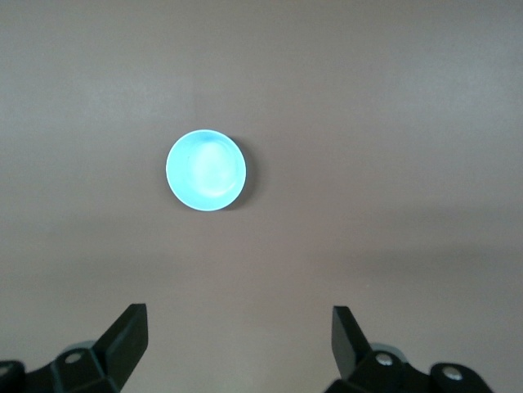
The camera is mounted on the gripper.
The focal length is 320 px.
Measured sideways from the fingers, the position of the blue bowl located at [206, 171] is 7.8 centimetres left.
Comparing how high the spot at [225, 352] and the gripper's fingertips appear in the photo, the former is lower.
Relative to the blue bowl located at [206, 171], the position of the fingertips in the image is lower.
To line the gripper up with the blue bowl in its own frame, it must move 6.1 centimetres up.
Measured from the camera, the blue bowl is 51.2 centimetres away.
